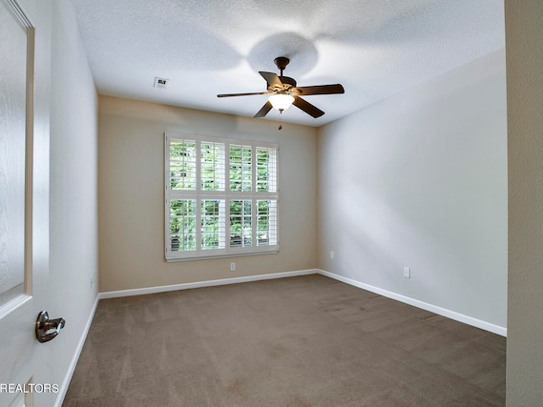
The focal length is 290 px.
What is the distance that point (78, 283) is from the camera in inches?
97.6

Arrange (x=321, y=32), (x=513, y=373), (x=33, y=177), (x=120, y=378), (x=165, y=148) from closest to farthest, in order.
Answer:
1. (x=33, y=177)
2. (x=513, y=373)
3. (x=120, y=378)
4. (x=321, y=32)
5. (x=165, y=148)

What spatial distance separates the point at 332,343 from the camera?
265cm

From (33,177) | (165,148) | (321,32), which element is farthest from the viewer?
(165,148)

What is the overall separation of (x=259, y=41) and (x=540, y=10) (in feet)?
7.01

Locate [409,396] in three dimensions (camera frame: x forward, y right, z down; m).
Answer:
(1.91, 0.91, 1.26)

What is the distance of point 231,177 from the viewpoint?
4.75 metres

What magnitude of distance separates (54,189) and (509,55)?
229cm

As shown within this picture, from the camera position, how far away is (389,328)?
9.76 feet

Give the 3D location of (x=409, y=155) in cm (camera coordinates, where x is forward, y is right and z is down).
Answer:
(369, 176, -60)

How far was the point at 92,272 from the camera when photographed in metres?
3.34

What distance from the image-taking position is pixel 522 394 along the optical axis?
100 centimetres

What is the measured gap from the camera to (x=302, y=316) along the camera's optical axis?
10.8 ft

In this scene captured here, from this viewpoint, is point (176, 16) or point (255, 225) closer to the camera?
point (176, 16)

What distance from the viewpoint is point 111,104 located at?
13.3 feet

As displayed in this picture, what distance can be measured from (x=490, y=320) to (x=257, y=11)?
3.52m

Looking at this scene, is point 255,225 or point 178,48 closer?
point 178,48

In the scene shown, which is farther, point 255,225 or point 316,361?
point 255,225

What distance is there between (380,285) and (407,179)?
4.99 feet

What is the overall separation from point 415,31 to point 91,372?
377 cm

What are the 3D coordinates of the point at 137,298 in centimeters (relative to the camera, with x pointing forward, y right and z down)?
(397, -178, 128)

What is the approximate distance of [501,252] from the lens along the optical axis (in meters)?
2.77

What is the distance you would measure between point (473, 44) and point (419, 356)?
282cm
